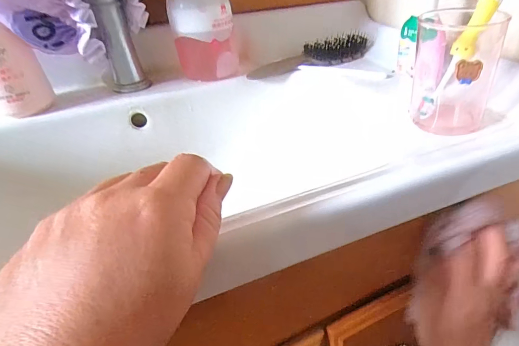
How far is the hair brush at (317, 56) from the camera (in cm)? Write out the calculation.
Edges: (249, 72), (369, 48)
Physical size across the line of sight ≈ 19.0 cm
Size in the image = √((369 - 249)² + (72 - 48)²) = 122 px
Focal length ≈ 350 px
Distance from the camera = focal length · physical size / size in the image = 350 · 19.0 / 122 = 54.5 cm
